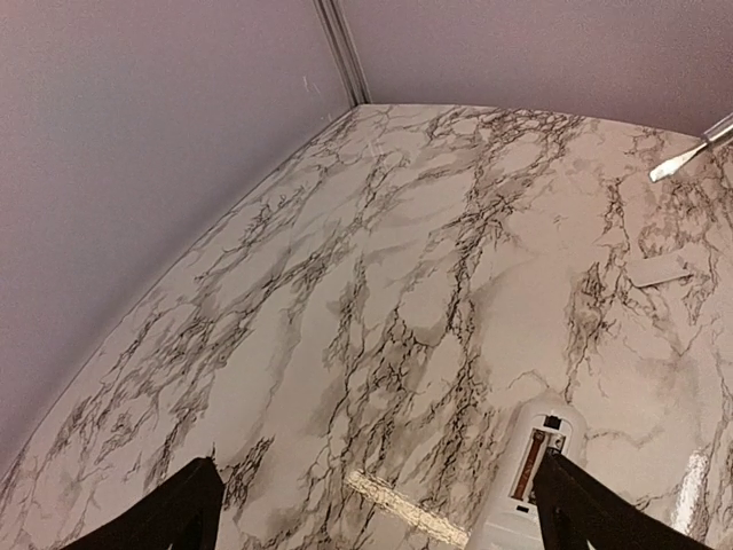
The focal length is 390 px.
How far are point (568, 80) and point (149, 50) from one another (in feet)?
1.997

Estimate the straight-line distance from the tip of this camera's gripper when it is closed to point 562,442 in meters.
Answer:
0.169

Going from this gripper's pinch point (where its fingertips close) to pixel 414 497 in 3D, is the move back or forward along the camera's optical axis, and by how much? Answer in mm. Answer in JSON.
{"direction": "forward", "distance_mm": 127}

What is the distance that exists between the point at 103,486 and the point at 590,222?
1.773 feet

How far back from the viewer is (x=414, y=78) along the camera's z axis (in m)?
0.648

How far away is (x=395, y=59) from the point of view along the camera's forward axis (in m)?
0.636

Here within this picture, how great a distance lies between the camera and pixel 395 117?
2.004ft

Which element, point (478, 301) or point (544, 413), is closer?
point (544, 413)

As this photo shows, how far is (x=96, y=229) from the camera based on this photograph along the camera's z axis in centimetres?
42.2

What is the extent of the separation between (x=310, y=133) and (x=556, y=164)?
0.438 m

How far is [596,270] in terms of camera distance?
0.293 metres

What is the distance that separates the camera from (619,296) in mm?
271

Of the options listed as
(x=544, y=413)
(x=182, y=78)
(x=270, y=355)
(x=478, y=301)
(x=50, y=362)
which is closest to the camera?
(x=544, y=413)

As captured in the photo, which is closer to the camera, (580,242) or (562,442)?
(562,442)

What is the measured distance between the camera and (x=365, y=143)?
0.568m

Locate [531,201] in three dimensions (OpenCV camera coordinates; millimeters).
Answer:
(165, -86, 375)

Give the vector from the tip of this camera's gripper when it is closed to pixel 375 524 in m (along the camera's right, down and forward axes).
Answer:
(0.000, 0.100, 0.120)

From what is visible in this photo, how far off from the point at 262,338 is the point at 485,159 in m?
0.331

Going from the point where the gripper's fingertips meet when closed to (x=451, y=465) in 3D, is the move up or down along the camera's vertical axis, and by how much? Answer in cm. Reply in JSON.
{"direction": "down", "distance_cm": 6.4}

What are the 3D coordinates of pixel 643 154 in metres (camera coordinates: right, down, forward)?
(0.331, -0.159, 0.378)

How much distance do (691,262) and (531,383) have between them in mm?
194

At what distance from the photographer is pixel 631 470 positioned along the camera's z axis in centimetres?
18.4

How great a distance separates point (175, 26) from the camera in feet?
1.372

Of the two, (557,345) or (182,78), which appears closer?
(557,345)

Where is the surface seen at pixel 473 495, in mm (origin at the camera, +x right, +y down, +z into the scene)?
(62, 131, 210)

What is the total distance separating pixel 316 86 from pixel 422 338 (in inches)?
22.06

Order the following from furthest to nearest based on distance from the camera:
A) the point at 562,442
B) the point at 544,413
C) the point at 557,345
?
the point at 557,345
the point at 544,413
the point at 562,442
